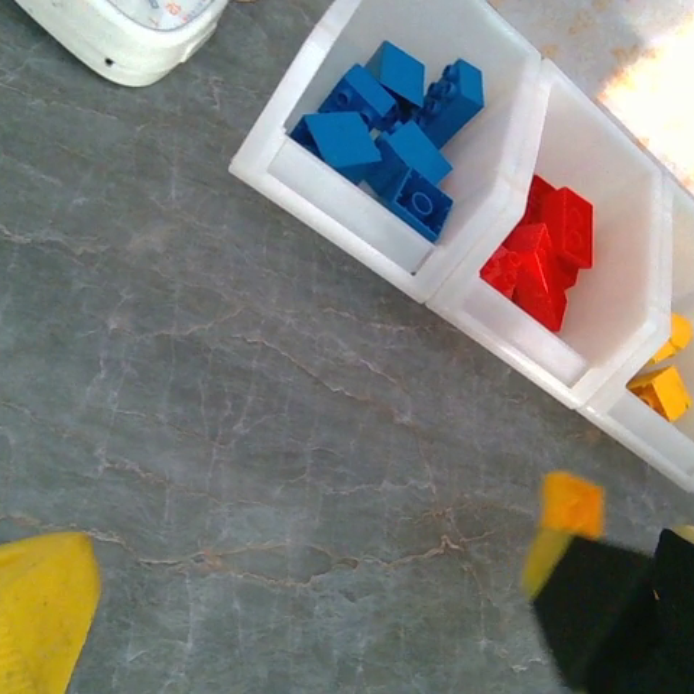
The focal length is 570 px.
The blue brick located at (453,101) is positioned to the gripper's right.
Seen from the camera, the blue brick located at (453,101) lies at a depth of 352 mm.
In gripper coordinates, the vertical delta from the gripper's pointing axis to the blue brick located at (453,101) is 57 mm up.
